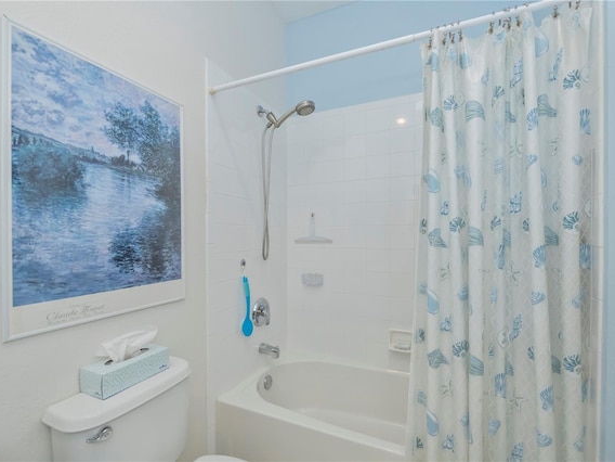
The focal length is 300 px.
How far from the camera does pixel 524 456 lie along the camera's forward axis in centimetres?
97

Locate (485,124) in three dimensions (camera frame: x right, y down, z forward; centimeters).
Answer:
(62, -37, 103)

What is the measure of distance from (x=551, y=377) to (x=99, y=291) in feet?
4.80

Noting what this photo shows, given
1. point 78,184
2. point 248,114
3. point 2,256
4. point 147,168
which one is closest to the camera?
point 2,256

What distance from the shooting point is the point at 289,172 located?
83.0 inches

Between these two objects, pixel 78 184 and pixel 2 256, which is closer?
pixel 2 256

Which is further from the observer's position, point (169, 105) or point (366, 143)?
point (366, 143)

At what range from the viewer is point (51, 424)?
83cm

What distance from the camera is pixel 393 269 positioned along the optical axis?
1.81 m

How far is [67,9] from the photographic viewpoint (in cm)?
92

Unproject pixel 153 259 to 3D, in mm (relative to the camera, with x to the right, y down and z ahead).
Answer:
(-584, 109, 1152)

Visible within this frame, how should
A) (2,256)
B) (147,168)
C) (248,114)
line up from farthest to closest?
(248,114)
(147,168)
(2,256)

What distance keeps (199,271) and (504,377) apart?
1.25m

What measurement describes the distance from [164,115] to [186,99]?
6.6 inches

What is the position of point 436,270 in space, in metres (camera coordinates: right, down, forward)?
(0.46, 0.14, 1.04)

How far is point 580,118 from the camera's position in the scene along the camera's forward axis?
3.04 feet

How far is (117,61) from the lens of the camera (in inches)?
41.5

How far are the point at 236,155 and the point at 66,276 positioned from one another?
95cm

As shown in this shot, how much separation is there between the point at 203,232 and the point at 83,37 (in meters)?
0.79

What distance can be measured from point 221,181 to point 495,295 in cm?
126

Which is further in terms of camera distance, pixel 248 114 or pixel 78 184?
pixel 248 114

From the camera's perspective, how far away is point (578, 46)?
0.92 metres

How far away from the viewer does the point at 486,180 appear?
3.38ft
